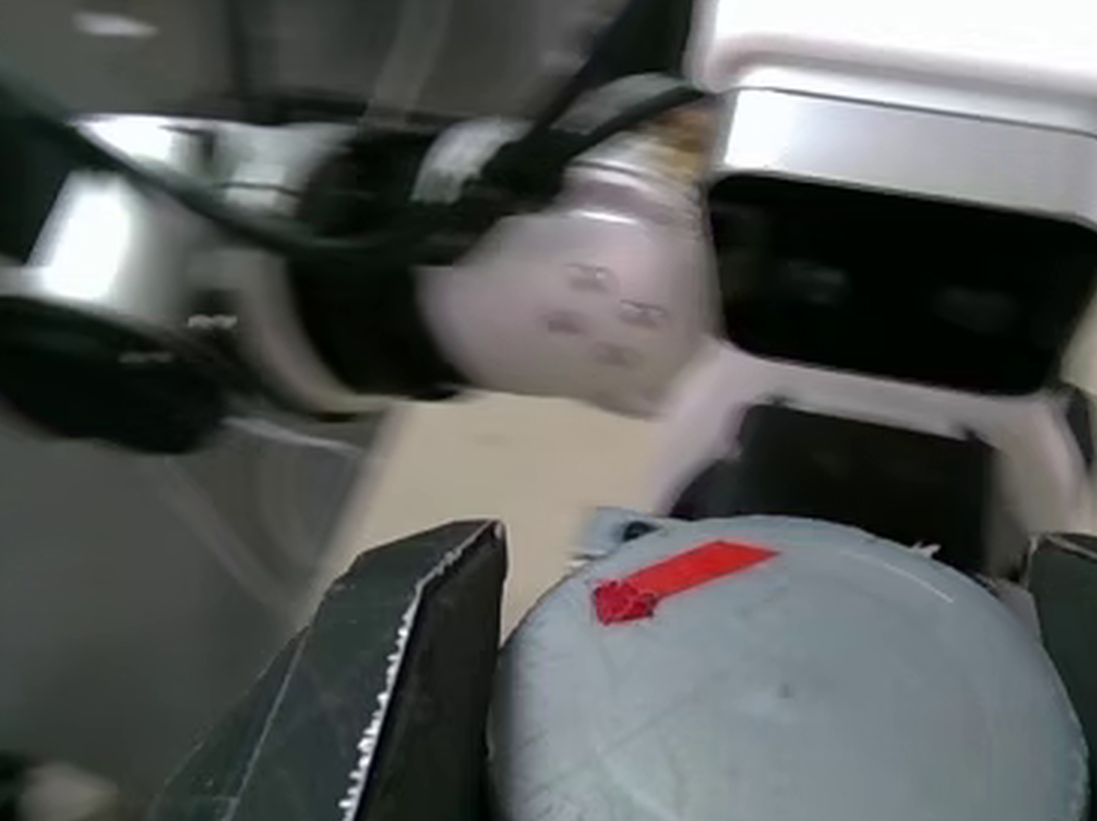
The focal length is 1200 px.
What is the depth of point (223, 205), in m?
0.258
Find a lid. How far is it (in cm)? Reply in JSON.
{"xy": [783, 777], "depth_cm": 8.2}
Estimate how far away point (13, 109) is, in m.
0.255
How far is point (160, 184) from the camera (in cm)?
25.5
